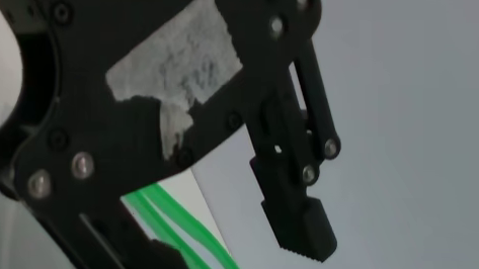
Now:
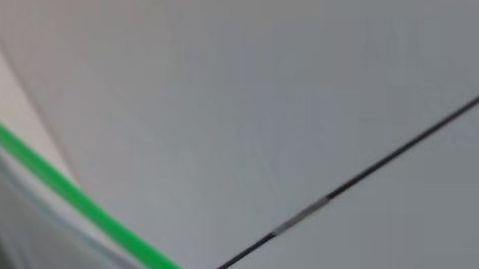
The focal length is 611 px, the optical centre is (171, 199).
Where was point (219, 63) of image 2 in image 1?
[406, 136]
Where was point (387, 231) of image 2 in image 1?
out of view
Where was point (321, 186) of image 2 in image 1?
out of view
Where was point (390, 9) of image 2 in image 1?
out of view
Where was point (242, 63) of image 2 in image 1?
[432, 140]
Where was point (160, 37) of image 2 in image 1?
[345, 103]
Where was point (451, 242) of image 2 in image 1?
out of view
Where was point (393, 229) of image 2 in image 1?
out of view
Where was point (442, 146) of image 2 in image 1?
out of view
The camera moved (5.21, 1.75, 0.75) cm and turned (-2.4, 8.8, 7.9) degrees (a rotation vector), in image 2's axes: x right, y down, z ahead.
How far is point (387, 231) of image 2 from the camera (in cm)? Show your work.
Match in image 1: out of view, so can't triangulate
Estimated depth ≈ 39.1 cm
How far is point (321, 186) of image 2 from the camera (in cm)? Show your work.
Match in image 1: out of view, so can't triangulate
Estimated depth ≈ 40.9 cm
